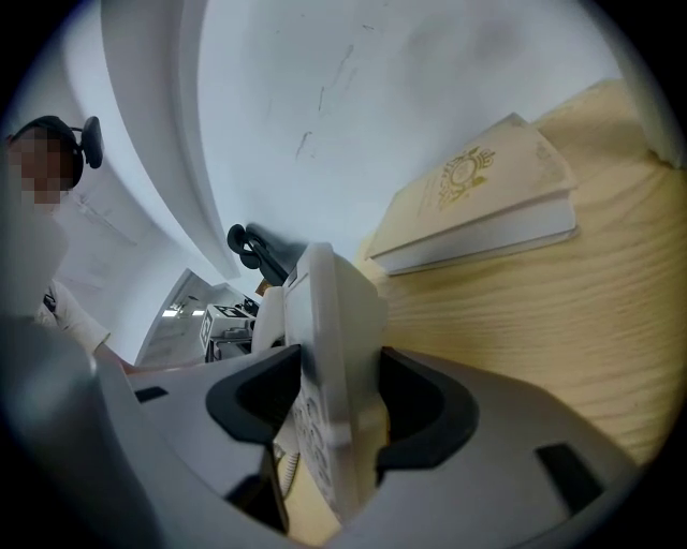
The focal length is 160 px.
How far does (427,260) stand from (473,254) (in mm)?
49

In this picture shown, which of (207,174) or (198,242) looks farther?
(198,242)

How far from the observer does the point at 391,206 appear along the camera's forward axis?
0.253 meters

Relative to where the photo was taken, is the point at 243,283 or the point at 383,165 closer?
the point at 383,165

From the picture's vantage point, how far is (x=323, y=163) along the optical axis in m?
0.304

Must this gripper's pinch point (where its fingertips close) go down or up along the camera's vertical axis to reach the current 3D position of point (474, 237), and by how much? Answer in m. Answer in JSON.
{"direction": "up", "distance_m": 0.079}

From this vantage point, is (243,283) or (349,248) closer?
(349,248)

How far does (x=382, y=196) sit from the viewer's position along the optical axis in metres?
0.318

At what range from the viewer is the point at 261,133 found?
0.278 meters

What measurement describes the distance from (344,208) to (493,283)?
0.354m

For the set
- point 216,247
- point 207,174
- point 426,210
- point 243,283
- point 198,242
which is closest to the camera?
point 426,210

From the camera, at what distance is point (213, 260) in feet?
4.303

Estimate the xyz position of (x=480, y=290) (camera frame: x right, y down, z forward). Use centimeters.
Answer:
(11.2, 1.6, 10.8)

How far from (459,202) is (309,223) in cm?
45.0

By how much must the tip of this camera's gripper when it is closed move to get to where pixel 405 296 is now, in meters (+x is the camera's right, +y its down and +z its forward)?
(0.083, -0.021, 0.081)

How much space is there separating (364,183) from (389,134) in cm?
11.1

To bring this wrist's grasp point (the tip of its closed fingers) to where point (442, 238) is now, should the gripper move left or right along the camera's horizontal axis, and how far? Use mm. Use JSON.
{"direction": "right", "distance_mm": 94}

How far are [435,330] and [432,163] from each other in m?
0.256

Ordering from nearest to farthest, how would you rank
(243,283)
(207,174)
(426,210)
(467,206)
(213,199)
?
(467,206), (426,210), (207,174), (213,199), (243,283)

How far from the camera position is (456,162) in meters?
0.143

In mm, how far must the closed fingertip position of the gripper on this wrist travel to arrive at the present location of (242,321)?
209

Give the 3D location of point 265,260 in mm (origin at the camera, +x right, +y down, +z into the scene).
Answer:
(-258, -35, 519)

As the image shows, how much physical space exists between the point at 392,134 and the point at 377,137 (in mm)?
26

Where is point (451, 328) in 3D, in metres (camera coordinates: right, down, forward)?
(0.091, 0.048, 0.115)

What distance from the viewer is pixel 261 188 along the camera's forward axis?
444mm

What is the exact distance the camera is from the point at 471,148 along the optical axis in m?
0.127

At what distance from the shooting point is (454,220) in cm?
11.1
